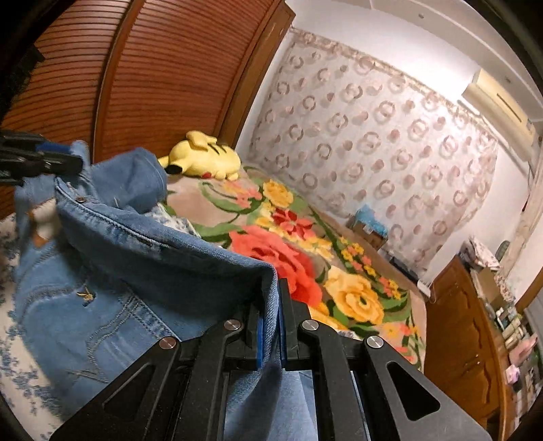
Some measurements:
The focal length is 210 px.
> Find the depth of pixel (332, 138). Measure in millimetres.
1670 millimetres
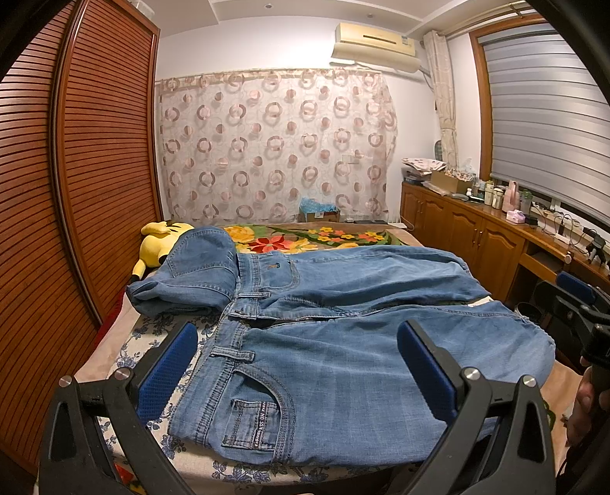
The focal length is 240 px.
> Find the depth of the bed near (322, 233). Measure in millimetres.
1481 millimetres
